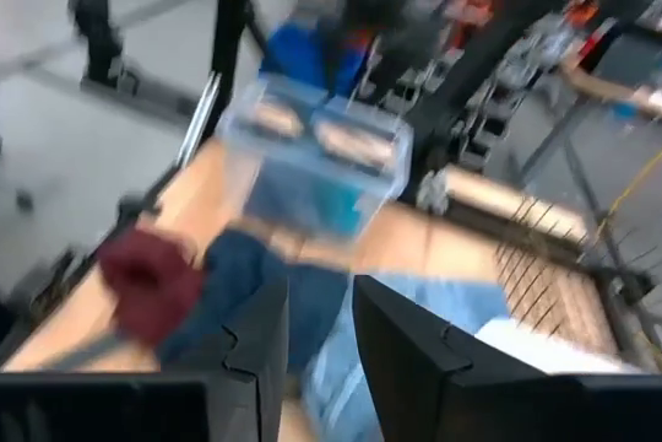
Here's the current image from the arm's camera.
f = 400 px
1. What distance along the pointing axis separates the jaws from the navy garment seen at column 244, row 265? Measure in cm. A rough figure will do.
32 cm.
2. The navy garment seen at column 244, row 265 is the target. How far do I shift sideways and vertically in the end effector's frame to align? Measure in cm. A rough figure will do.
5 cm left and 15 cm down.
